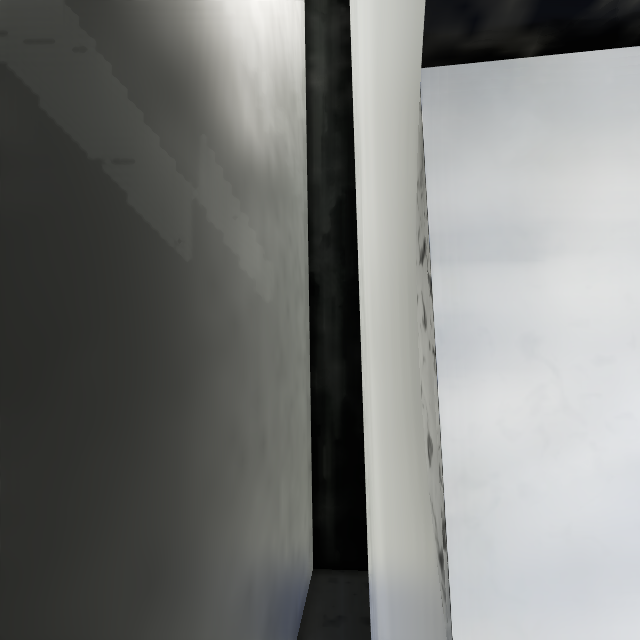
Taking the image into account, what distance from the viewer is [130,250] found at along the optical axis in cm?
15.8

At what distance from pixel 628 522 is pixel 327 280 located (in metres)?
0.555

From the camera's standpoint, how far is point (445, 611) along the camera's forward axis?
1.002 feet

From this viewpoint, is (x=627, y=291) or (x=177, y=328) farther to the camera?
(x=627, y=291)

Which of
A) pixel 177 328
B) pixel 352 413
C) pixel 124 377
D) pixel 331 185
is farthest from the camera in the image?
pixel 331 185

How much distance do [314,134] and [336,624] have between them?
86.4 centimetres

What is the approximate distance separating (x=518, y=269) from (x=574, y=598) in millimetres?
253

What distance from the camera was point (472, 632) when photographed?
278mm

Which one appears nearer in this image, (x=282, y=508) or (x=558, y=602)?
(x=558, y=602)

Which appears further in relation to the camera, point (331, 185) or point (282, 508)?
point (331, 185)

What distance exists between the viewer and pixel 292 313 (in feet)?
1.780

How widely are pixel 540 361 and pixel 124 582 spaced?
1.002ft

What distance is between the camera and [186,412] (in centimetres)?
20.4

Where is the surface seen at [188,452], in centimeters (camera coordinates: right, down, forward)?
(-7.4, 7.4, 20.5)

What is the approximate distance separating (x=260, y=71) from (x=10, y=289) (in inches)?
15.48

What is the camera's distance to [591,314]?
0.972 feet

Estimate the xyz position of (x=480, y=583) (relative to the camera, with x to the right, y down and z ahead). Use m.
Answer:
(0.123, 0.202, 0.281)

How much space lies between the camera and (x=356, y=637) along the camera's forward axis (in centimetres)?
49.7

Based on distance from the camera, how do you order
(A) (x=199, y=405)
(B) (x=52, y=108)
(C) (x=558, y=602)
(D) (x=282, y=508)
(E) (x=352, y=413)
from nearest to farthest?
(B) (x=52, y=108) < (A) (x=199, y=405) < (C) (x=558, y=602) < (D) (x=282, y=508) < (E) (x=352, y=413)

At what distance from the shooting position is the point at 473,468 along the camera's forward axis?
0.292 meters

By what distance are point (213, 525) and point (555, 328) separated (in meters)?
0.295

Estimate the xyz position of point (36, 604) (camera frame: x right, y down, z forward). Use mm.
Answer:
(-83, 84, 108)

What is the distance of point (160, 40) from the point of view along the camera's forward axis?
189 millimetres
